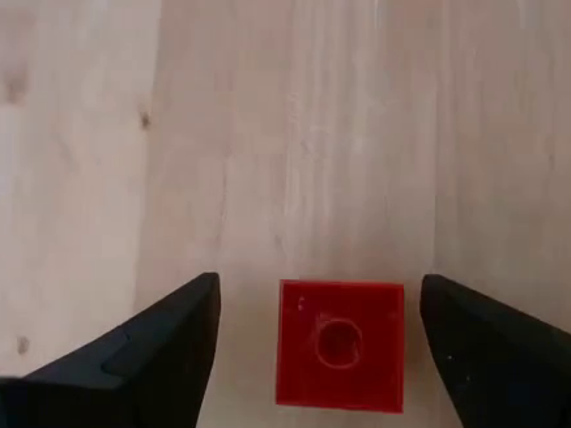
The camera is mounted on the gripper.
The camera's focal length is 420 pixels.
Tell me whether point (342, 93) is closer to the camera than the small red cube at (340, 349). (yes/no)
No
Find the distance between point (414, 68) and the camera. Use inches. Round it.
In this image, the depth of point (414, 68) is roughly 5 in.
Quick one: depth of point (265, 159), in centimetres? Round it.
The distance from the camera to point (265, 159) is 14 cm.
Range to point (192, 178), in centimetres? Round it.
Point (192, 178) has a depth from the camera of 14 cm.
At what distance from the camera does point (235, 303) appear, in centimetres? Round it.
The camera is separated from point (235, 303) by 13 cm.
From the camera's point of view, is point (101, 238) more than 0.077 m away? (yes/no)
Yes
